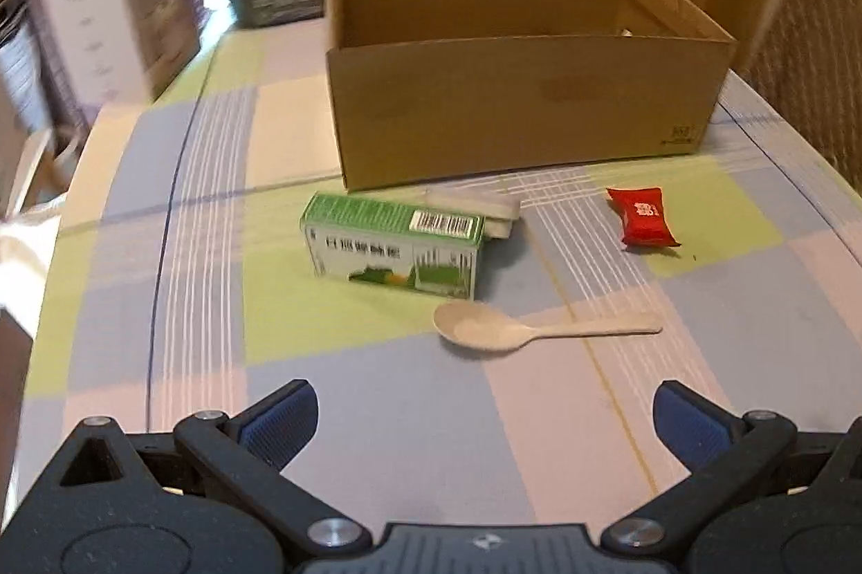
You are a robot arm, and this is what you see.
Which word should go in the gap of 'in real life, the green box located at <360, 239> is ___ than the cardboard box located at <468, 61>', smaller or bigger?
smaller

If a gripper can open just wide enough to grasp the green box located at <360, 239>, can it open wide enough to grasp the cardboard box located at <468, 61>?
no

